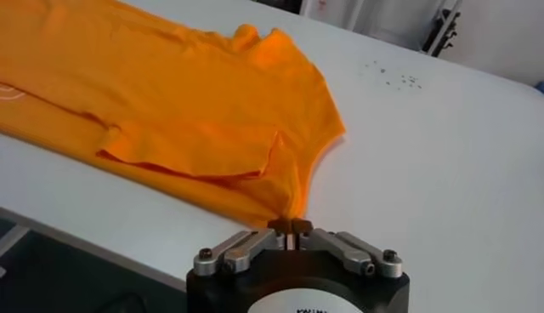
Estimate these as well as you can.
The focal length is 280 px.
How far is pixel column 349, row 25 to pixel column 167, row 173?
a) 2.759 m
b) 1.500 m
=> b
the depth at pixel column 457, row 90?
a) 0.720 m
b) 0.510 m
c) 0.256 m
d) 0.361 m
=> b
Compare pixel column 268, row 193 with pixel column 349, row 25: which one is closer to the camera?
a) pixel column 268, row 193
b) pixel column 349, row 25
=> a
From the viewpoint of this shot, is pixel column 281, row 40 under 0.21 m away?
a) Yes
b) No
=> b
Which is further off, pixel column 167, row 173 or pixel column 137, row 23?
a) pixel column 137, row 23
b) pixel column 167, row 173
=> a
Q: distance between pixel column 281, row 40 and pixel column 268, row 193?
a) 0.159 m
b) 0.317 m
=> b
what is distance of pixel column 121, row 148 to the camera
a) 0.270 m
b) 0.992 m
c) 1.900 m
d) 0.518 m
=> a
